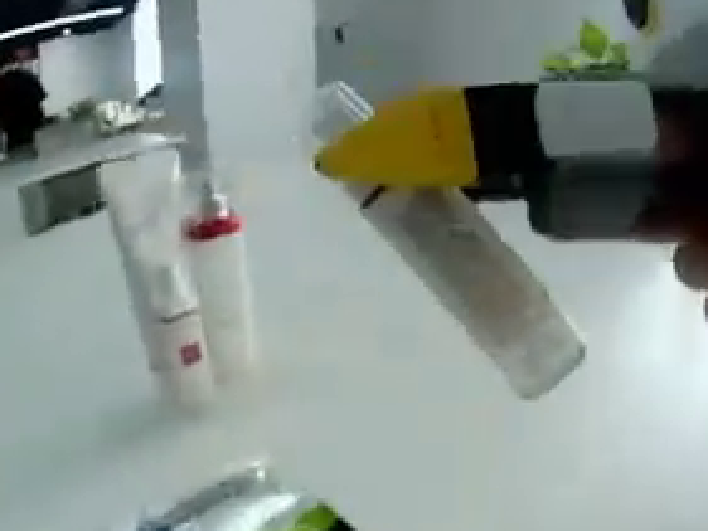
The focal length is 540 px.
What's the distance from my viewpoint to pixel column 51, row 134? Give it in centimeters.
around 307.1 centimeters
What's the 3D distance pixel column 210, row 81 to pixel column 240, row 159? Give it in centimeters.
around 45.7 centimeters
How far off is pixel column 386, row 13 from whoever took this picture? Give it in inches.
around 118.4 inches
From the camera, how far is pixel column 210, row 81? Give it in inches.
around 99.8 inches
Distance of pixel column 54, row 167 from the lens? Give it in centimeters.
around 223.1 centimeters
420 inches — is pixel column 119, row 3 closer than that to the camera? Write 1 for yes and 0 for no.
1
